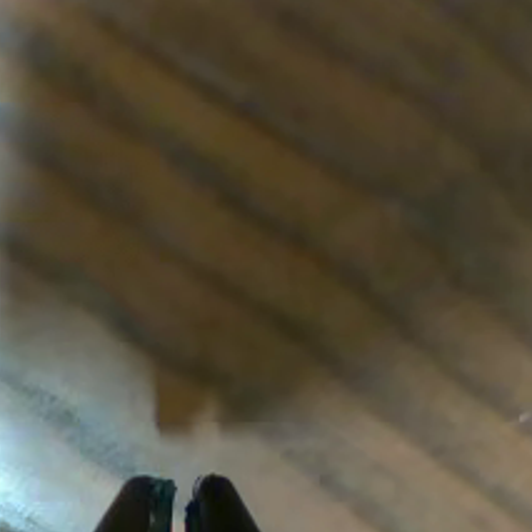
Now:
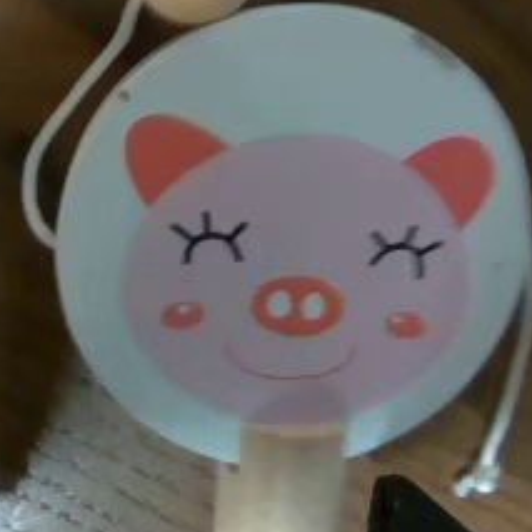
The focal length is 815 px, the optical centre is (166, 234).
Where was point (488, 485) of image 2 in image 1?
out of view
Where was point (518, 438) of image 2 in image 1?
out of view
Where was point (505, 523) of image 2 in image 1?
out of view
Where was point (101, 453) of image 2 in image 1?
out of view
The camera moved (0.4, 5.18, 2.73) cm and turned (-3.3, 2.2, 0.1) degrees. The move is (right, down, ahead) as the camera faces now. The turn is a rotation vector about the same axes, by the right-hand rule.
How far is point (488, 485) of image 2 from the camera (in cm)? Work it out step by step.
In image 1: out of view, so can't triangulate
Depth ≈ 10.9 cm
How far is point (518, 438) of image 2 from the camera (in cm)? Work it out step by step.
In image 1: out of view, so can't triangulate
Depth ≈ 10.8 cm
